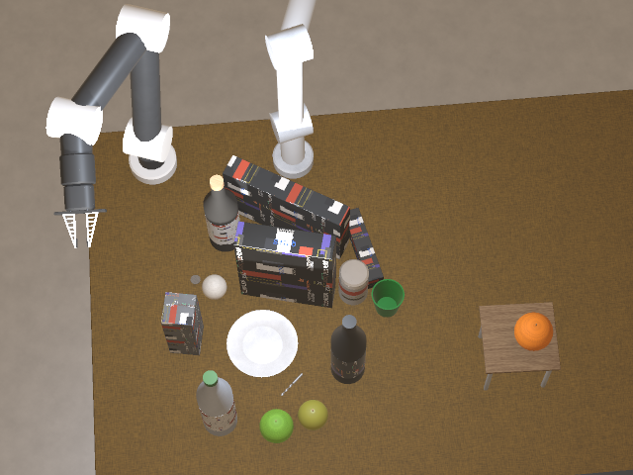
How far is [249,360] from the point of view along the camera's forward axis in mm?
3320

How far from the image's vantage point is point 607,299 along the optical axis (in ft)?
11.075

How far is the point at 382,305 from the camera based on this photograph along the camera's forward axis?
3370mm

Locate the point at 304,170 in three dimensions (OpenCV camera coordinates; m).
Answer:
(-0.029, -0.157, 3.478)

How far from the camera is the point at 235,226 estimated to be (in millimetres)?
3333

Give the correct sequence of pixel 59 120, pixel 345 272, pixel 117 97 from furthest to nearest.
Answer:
pixel 117 97
pixel 345 272
pixel 59 120

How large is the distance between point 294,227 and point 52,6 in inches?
56.14

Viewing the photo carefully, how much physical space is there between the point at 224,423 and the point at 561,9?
6.108 feet

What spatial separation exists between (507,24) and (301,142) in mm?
1215

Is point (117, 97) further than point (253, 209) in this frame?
Yes

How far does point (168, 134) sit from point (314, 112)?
0.930 metres

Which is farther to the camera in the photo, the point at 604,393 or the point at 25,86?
the point at 25,86

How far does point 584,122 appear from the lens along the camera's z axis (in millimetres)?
3556

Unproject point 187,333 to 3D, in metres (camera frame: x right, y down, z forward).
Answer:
(-0.279, 0.209, 3.202)

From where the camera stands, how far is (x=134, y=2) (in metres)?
4.406

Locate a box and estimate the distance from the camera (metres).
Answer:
(364,247), 3.380 metres

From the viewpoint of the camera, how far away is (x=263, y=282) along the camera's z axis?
3.295m

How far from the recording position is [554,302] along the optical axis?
11.069ft
